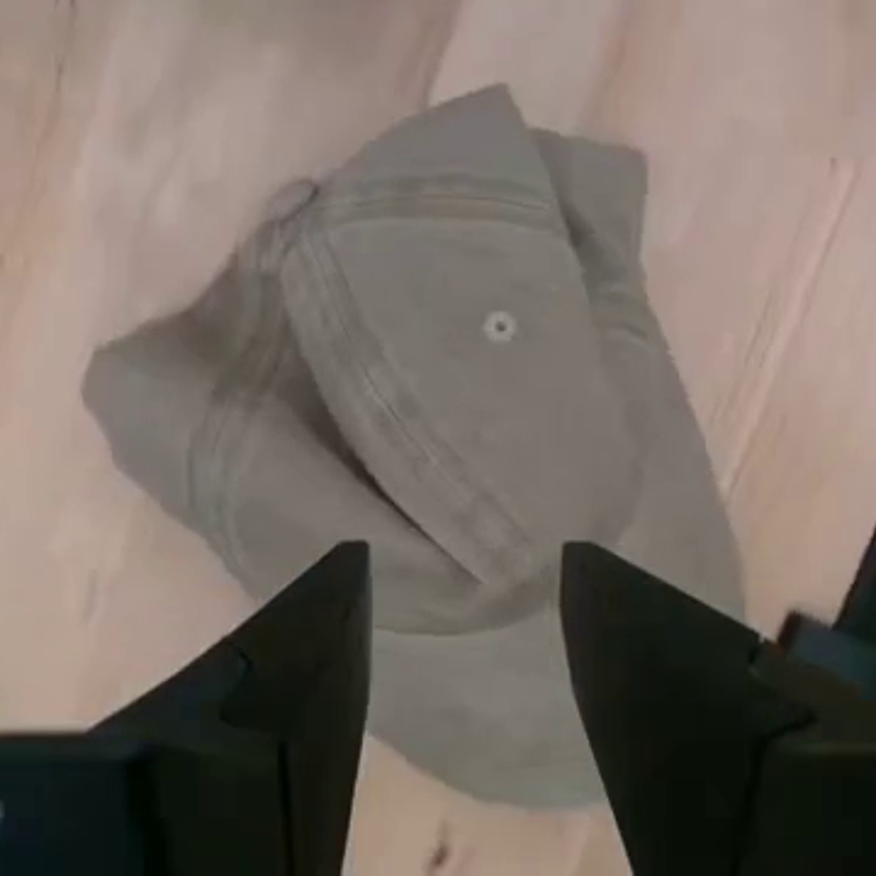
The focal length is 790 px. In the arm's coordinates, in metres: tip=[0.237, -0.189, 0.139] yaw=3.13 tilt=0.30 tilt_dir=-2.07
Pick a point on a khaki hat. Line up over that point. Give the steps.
Khaki hat: pixel (407, 392)
Going straight down, the gripper lands at: (390, 491)
Offset right in the picture ≈ 0.005 m
Offset up in the picture ≈ 0.025 m
Picture right, in the arm's axes = (cos(yaw), sin(yaw)) = (cos(3.13), sin(3.13)) = (-1.000, 0.012)
Picture up, in the arm's axes = (-sin(yaw), cos(yaw)) = (-0.012, -1.000)
Move = offset right × picture right + offset up × picture up = 0.005 × (-1.000, 0.012) + 0.025 × (-0.012, -1.000) = (-0.005, -0.025) m
Target = tip + move = (0.237, -0.189) + (-0.005, -0.025) = (0.232, -0.214) m
Length of the move = √((-0.005)² + (-0.025)²) = 0.025 m
Lined up before the move (within 0.02 m)? 0.025 ≥ 0.02, so no
